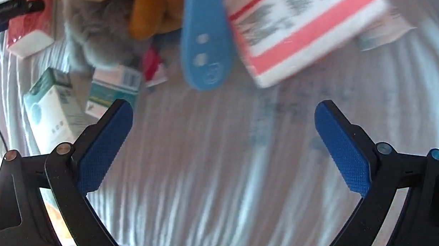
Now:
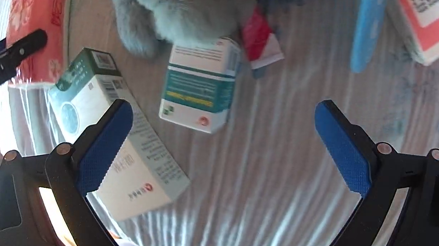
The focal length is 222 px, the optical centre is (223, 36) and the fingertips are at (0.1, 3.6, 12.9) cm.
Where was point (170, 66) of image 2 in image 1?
[93, 80]
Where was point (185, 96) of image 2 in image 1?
[99, 99]
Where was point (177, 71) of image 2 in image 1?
[96, 83]
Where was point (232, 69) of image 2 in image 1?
[129, 85]
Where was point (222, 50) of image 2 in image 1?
[119, 72]
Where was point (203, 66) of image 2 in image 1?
[110, 81]
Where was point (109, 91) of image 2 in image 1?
[62, 97]
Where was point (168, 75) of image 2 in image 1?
[91, 85]
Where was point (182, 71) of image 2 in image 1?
[99, 83]
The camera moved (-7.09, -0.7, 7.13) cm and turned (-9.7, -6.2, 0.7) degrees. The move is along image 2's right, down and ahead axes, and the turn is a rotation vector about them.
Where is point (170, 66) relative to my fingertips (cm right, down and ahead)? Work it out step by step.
Same point in image 1: (93, 80)
Lens distortion: too large to triangulate
Depth by eye ≈ 12.4 cm
Right of the camera = (x - centre x) · depth / focal length = (170 - 223) · 12.4 / 222 = -3.0 cm
Down from the camera = (y - centre y) · depth / focal length = (66 - 36) · 12.4 / 222 = 1.7 cm
From the fingertips = (right, down, depth) - fingertips = (-3.0, 1.7, 12.4) - (0.1, 3.6, 12.9) = (-3.1, -1.9, -0.5) cm
Between the fingers? no
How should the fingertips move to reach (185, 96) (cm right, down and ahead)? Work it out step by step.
Same point in image 1: (99, 99)
Lens distortion: too large to triangulate
Depth by eye ≈ 11.9 cm
Right of the camera = (x - centre x) · depth / focal length = (185 - 223) · 11.9 / 222 = -2.0 cm
Down from the camera = (y - centre y) · depth / focal length = (96 - 36) · 11.9 / 222 = 3.2 cm
From the fingertips = (right, down, depth) - fingertips = (-2.0, 3.2, 11.9) - (0.1, 3.6, 12.9) = (-2.1, -0.4, -1.0) cm
Between the fingers? maybe
